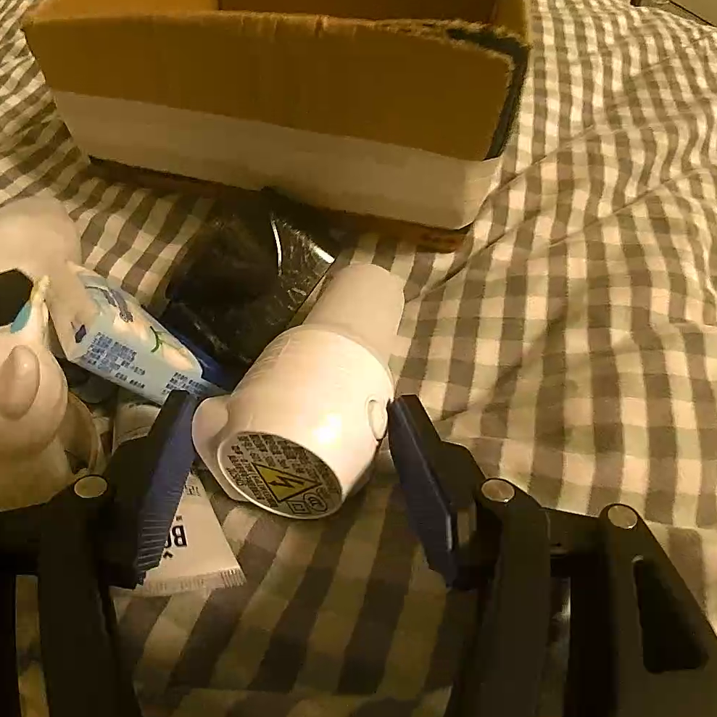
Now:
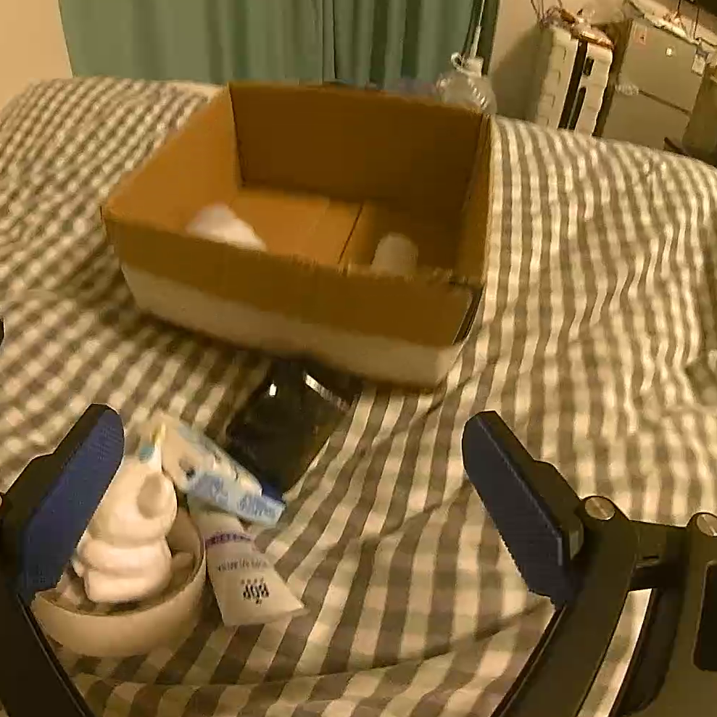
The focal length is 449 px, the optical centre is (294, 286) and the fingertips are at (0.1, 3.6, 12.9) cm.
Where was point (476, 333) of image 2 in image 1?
[509, 181]
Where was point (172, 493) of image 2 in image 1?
[52, 373]
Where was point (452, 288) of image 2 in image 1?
[484, 48]
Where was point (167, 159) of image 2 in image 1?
out of view
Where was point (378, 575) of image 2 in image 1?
[364, 522]
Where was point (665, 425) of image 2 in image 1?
out of view
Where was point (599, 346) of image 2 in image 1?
[669, 208]
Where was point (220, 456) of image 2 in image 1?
[134, 315]
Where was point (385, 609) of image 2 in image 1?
[370, 582]
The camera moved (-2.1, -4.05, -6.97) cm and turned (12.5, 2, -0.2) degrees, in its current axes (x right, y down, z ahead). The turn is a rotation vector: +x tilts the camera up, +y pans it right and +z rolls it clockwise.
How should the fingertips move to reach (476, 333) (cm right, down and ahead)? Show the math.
Same point in image 1: (509, 181)
Lens distortion: too large to triangulate
Depth by eye ≈ 30.2 cm
Right of the camera ≈ 13.1 cm
Down from the camera ≈ 3.3 cm
From the fingertips = (right, down, depth) - fingertips = (13.1, 3.3, 30.2) - (0.1, 3.6, 12.9) = (13.0, -0.3, 17.3) cm
Would closing now pinch that exact spot? no
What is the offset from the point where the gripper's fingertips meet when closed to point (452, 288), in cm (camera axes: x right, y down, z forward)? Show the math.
Same point in image 1: (484, 48)
Lens distortion: too large to triangulate
Depth by eye ≈ 19.5 cm
Right of the camera ≈ 7.2 cm
Down from the camera ≈ 0.1 cm
From the fingertips = (right, down, depth) - fingertips = (7.2, 0.1, 19.5) - (0.1, 3.6, 12.9) = (7.1, -3.5, 6.6) cm
Would closing now pinch that exact spot? no
